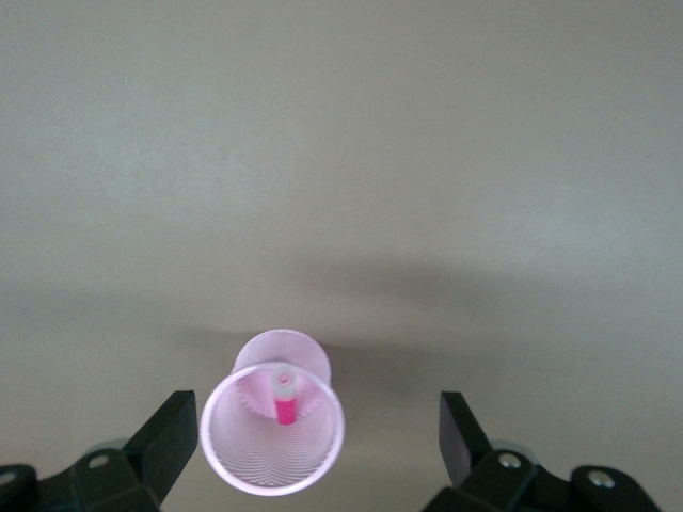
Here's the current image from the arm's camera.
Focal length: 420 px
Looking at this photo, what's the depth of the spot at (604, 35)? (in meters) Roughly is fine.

0.35m

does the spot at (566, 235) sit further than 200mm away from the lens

yes

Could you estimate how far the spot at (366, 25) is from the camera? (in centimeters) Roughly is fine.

33cm

